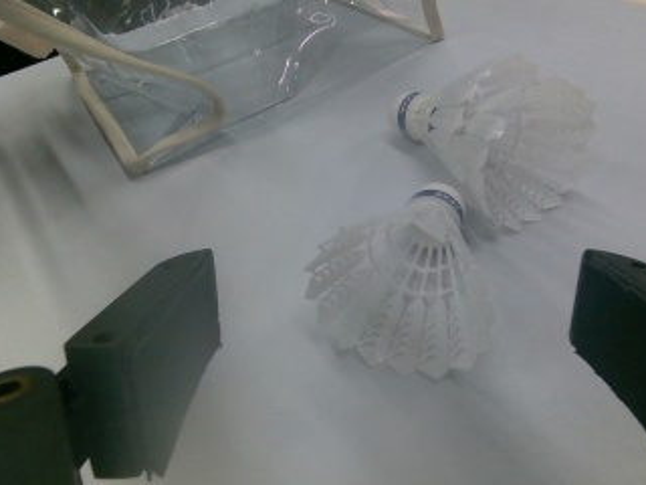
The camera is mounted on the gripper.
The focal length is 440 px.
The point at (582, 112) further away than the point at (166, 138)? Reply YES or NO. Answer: NO
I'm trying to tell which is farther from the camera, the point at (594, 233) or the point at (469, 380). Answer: The point at (594, 233) is farther.
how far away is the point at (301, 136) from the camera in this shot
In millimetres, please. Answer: Its depth is about 275 millimeters.
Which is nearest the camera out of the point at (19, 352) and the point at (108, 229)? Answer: That would be the point at (19, 352).
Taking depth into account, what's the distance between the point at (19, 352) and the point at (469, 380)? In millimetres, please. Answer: approx 192 millimeters
